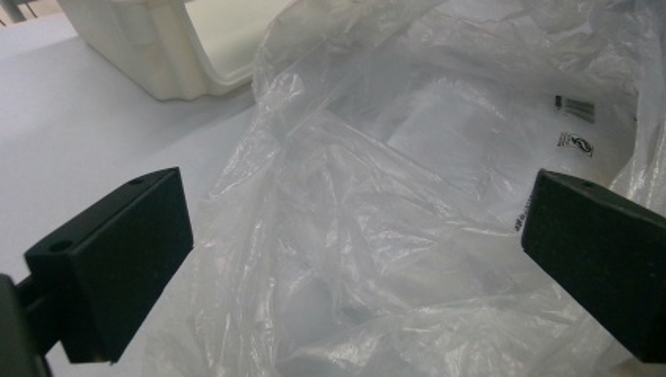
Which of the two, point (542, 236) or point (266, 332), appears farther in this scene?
point (266, 332)

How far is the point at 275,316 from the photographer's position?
0.147 meters

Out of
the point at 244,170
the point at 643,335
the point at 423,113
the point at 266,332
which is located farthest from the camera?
the point at 423,113

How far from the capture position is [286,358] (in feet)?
0.436

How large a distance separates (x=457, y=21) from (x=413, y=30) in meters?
0.036

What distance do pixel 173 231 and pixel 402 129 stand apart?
0.601 feet

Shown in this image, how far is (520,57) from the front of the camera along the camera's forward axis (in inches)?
10.43

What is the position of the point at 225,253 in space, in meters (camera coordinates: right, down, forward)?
(-0.054, 0.033, 0.171)

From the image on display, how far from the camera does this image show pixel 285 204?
186 mm

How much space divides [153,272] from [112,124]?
20.7cm

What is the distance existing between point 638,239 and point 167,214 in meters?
0.097

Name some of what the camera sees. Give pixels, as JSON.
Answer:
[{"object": "clear bag", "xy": [376, 219]}]

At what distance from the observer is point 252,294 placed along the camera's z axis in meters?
0.155

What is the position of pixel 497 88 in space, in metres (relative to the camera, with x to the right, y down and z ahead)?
(0.128, -0.078, 0.265)

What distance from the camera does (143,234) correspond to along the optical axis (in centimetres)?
7.1

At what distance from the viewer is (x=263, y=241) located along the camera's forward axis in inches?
6.80

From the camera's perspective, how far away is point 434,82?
27.1cm

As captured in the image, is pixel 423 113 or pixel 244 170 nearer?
pixel 244 170
